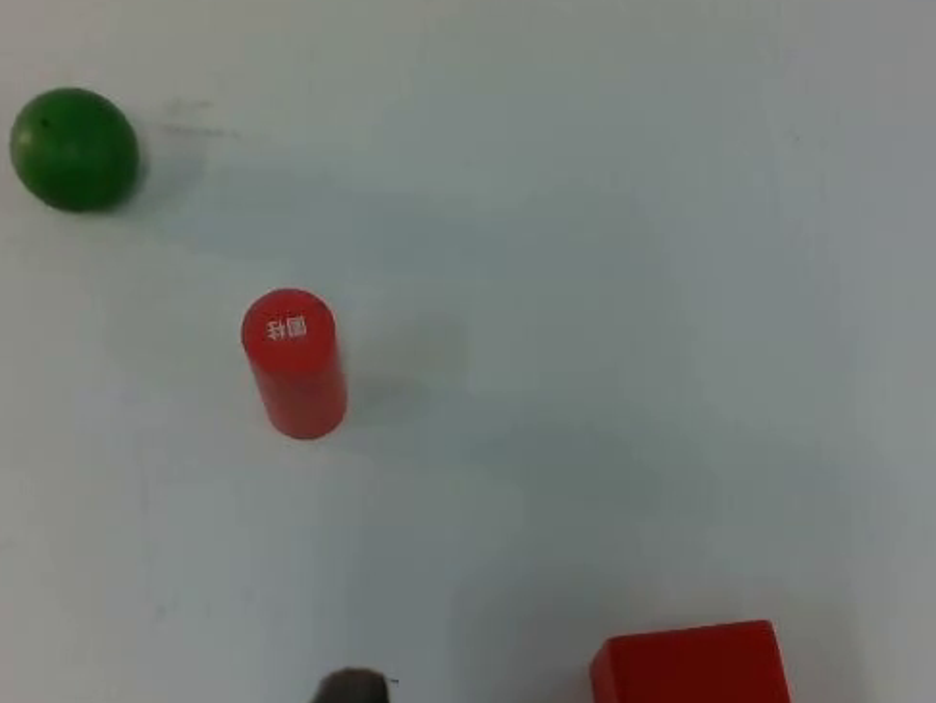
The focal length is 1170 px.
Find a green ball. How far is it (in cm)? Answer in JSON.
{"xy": [74, 151], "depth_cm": 41.8}
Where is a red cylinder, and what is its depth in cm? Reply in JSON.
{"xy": [287, 334], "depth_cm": 36.1}
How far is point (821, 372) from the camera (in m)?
0.42
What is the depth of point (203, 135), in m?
0.46
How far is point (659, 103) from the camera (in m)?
0.47
